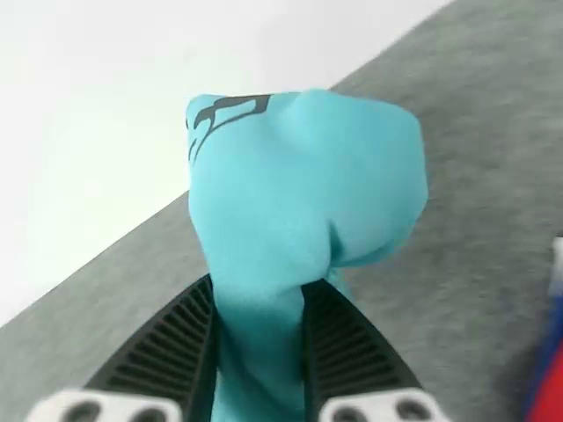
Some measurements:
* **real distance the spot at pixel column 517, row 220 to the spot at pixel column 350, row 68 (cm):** 22.5
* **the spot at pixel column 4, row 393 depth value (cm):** 43.3
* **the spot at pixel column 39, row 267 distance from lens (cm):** 43.3
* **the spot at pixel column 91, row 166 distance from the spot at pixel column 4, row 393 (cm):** 28.2
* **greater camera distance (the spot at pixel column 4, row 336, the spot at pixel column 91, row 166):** spot at pixel column 4, row 336
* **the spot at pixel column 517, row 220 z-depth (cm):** 30.5
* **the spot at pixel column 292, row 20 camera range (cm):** 35.4
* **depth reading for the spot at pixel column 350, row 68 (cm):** 42.0
